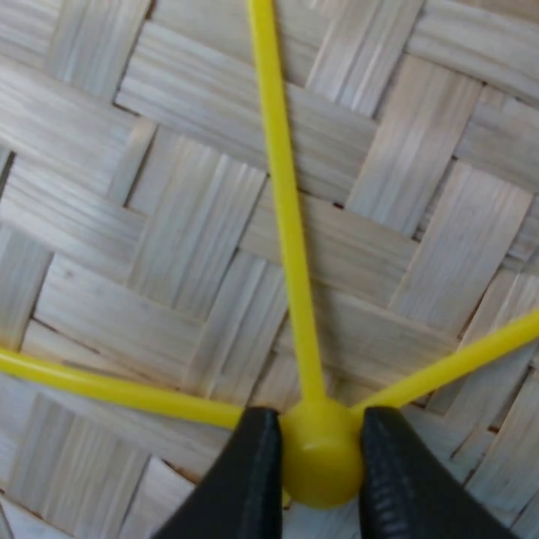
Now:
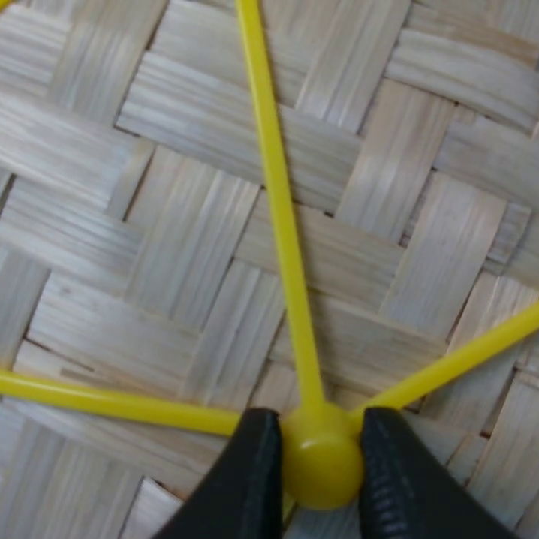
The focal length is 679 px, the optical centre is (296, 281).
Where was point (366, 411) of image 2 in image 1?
on the gripper
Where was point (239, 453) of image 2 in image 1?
on the gripper
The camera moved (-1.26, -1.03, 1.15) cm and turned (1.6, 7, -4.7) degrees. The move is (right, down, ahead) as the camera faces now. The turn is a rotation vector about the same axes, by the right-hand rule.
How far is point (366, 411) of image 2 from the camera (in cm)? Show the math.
Match in image 1: it moves with the camera, so can't triangulate
Estimated depth: about 11.2 cm
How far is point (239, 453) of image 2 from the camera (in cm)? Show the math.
Match in image 1: it moves with the camera, so can't triangulate
Estimated depth: about 9.7 cm
